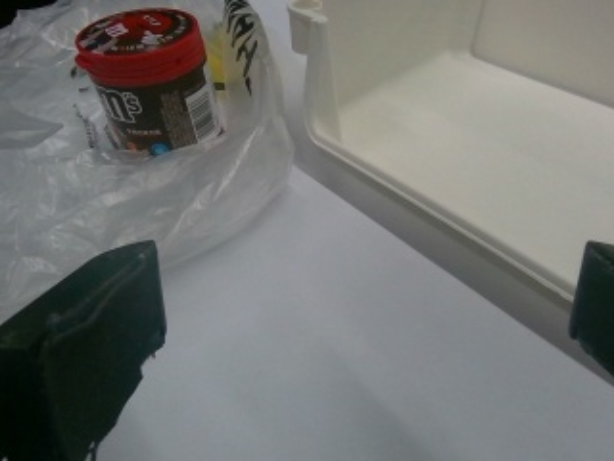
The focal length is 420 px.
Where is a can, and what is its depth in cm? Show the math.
Pixel: (142, 47)
Endpoints: (98, 95), (205, 64)
Size in the image = sqrt((205 - 98)^2 + (95 - 64)^2) = 111 px
True size ≈ 5.9 cm
Distance = focal length * true size / size in the image = 420 * 5.9 / 111 = 22.3 cm
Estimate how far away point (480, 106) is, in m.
0.30
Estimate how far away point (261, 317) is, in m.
0.19
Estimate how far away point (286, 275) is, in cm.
20.2
